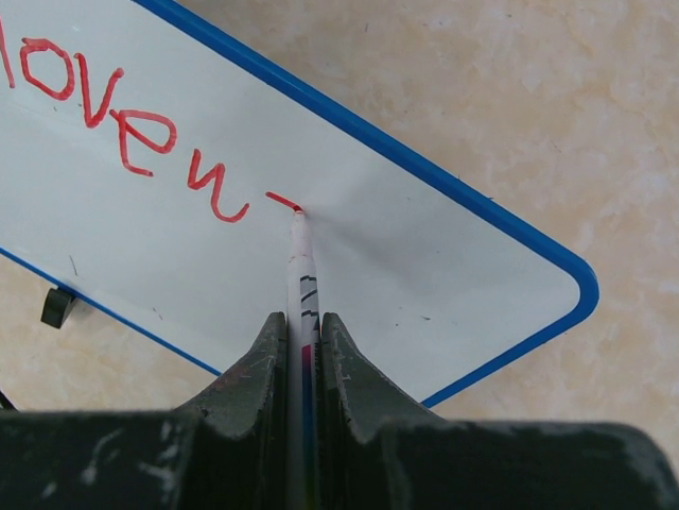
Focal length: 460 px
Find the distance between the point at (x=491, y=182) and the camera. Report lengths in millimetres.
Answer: ~353 mm
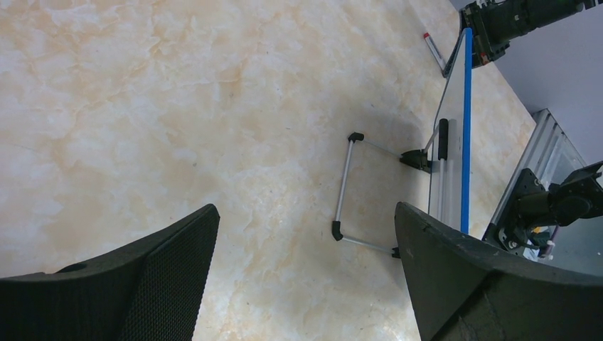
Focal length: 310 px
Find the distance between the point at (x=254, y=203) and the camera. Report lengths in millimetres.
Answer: ~366 mm
